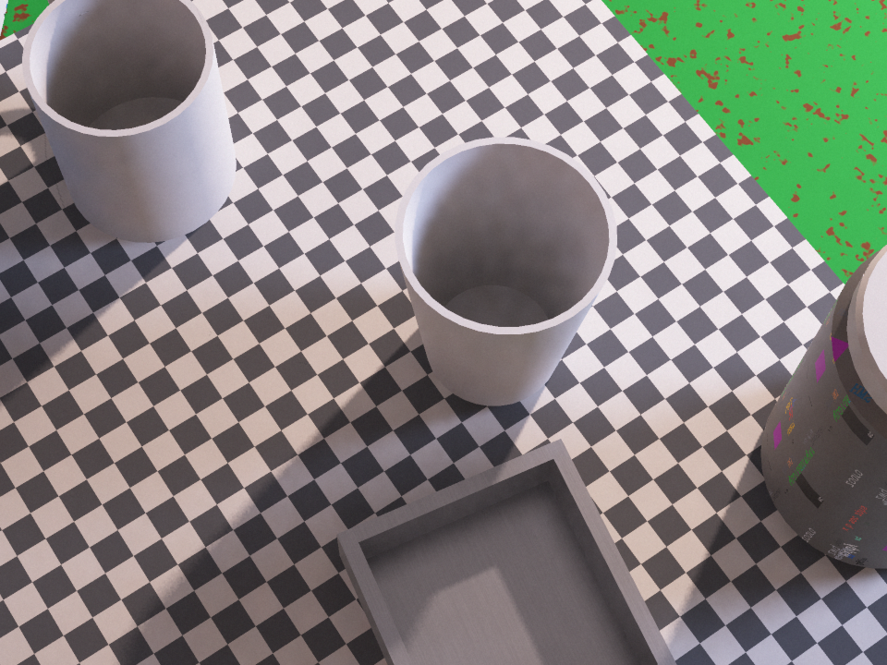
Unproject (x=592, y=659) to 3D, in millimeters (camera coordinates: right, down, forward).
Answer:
(59, 129, 621)

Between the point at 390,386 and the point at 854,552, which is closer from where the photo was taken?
the point at 854,552

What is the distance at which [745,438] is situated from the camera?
66.3cm

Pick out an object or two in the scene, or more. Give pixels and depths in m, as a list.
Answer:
- cup [503,262]: 0.670 m

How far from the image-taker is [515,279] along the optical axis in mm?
678

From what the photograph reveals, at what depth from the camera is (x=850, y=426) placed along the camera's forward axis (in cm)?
54.5

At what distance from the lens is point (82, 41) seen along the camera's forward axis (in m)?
0.666

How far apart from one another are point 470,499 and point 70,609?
0.543ft

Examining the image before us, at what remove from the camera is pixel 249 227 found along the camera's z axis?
69.9 cm

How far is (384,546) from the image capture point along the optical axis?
0.631 metres

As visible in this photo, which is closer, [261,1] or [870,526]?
[870,526]

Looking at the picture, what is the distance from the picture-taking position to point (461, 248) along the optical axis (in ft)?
2.148

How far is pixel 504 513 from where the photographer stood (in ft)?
2.115

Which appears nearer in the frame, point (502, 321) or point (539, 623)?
point (539, 623)

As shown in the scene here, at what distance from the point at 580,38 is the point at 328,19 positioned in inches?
4.70

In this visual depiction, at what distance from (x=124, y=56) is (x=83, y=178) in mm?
68

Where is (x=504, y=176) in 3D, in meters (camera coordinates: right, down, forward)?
(0.024, -0.061, 0.618)

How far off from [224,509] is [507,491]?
11.6cm
